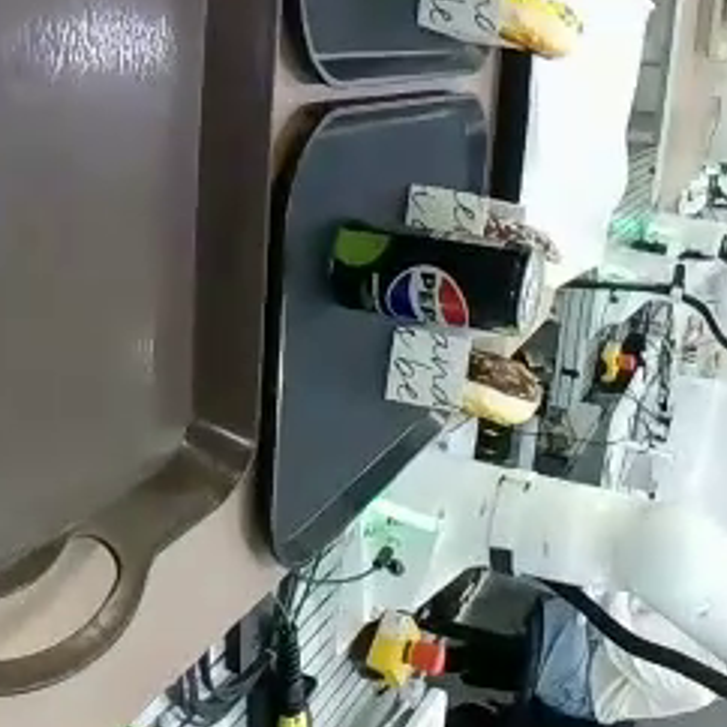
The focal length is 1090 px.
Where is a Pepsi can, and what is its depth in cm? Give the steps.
Position in the image: (419, 277)
Endpoints: (430, 323), (440, 237)
Size in the image = √((440 − 430)² + (323 − 237)²) = 87 px
True size ≈ 4.8 cm
Depth = focal length × true size / size in the image = 1090 × 4.8 / 87 = 60.1 cm
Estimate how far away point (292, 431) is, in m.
0.607
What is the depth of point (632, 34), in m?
1.101
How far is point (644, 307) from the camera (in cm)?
272.3
